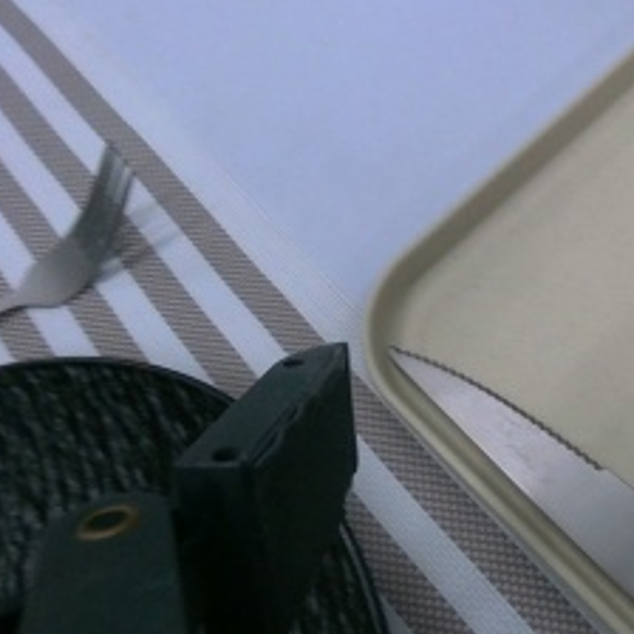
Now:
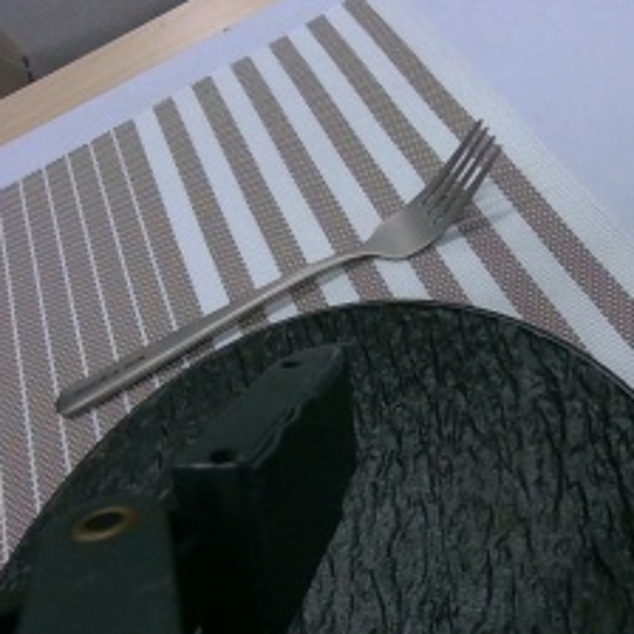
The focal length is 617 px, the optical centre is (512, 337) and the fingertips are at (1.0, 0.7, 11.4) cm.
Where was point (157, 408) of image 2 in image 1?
out of view
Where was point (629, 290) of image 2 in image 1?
[299, 306]
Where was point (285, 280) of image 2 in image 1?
out of view
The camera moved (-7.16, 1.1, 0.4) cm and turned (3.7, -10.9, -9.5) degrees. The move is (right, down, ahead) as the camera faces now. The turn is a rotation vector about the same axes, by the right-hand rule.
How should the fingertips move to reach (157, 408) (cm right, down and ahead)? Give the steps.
In image 1: out of view, so can't triangulate
Depth ≈ 20.2 cm
Right of the camera = (x - centre x) × depth / focal length = (157 - 512) × 20.2 / 617 = -11.6 cm
Down from the camera = (y - centre y) × depth / focal length = (408 - 337) × 20.2 / 617 = 2.3 cm
Offset = (right, down, depth) - fingertips = (-11.6, 2.3, 20.2) - (1.0, 0.7, 11.4) = (-12.6, 1.6, 8.8) cm
Between the fingers? no
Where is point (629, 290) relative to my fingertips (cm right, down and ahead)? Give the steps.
In image 1: (299, 306)
Lens distortion: small
Without the rotation = (299, 306) rotated by (-3.7, 10.9, 9.5) degrees = (428, 323)
Disparity in x = 428 - 629 = -201 px
Pixels from centre = 428 - 512 = -84 px
Depth = (focal length × move right - pixels from centre × move ahead) / disparity = (617 × (-7.16) - (-84) × 0.4) / (-201) = (-4417.72 - (-33.6)) / (-201) = -4384.12 / (-201) = 21.8 cm
Right of the camera = (x - centre x) × depth / focal length = (629 - 512) × 21.8 / 617 = 4.1 cm
Down from the camera = (y - centre y) × depth / focal length = (290 - 337) × 21.8 / 617 = -1.7 cm
Offset = (right, down, depth) - fingertips = (4.1, -1.7, 21.8) - (1.0, 0.7, 11.4) = (3.1, -2.4, 10.4) cm
Between the fingers? no
